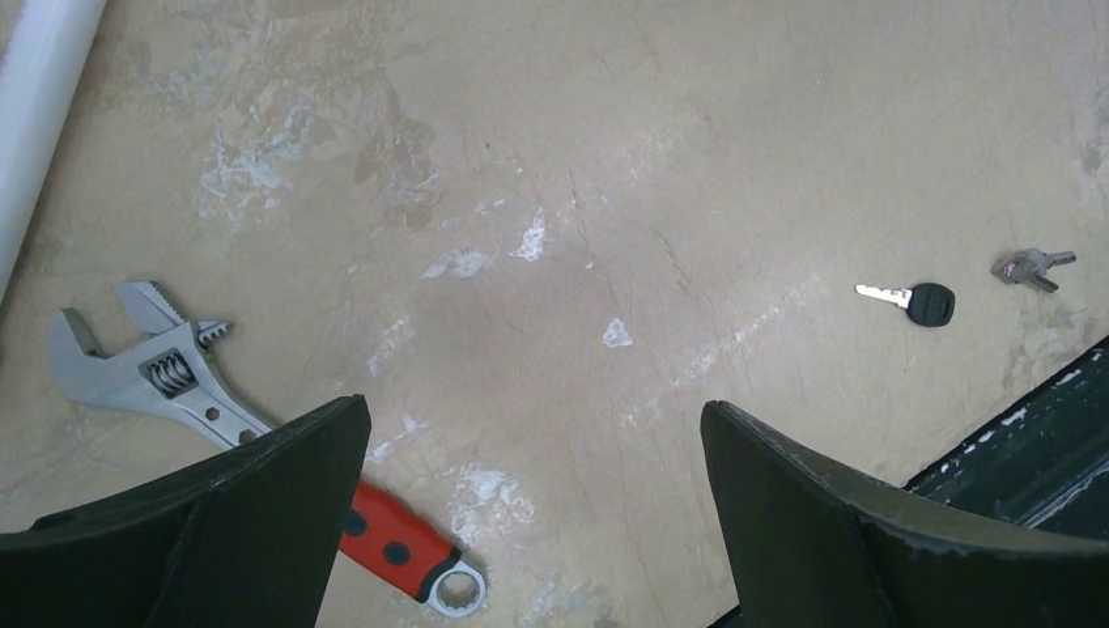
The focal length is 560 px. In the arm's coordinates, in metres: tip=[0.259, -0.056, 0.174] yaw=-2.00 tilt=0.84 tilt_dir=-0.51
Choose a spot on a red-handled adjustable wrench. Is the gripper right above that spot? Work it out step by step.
Red-handled adjustable wrench: at (160, 380)
Going straight down, the gripper lands at: (515, 361)
Offset right in the image ≈ -0.175 m
Offset up in the image ≈ -0.009 m
Image right, in the arm's axes = (cos(yaw), sin(yaw)) = (cos(-2.00), sin(-2.00)) = (-0.416, -0.909)
Image up, in the arm's axes = (-sin(yaw), cos(yaw)) = (0.909, -0.416)
Move = offset right × image right + offset up × image up = -0.175 × (-0.416, -0.909) + (-0.009) × (0.909, -0.416) = (0.065, 0.163) m
New position = tip + move = (0.259, -0.056) + (0.065, 0.163) = (0.324, 0.107) m
Distance to move = √(0.065² + 0.163²) = 0.175 m
Lined up (within 0.02 m)? 0.175 ≥ 0.02, so no
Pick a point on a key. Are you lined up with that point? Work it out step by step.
Key: at (926, 301)
Going straight down, the gripper lands at: (515, 361)
Offset right in the image ≈ 0.247 m
Offset up in the image ≈ 0.036 m
Image right, in the arm's axes = (cos(yaw), sin(yaw)) = (cos(-2.00), sin(-2.00)) = (-0.416, -0.909)
Image up, in the arm's axes = (-sin(yaw), cos(yaw)) = (0.909, -0.416)
Move = offset right × image right + offset up × image up = 0.247 × (-0.416, -0.909) + 0.036 × (0.909, -0.416) = (-0.070, -0.239) m
New position = tip + move = (0.259, -0.056) + (-0.070, -0.239) = (0.189, -0.295) m
Distance to move = √((-0.070)² + (-0.239)²) = 0.249 m
Lined up (within 0.02 m)? 0.249 ≥ 0.02, so no
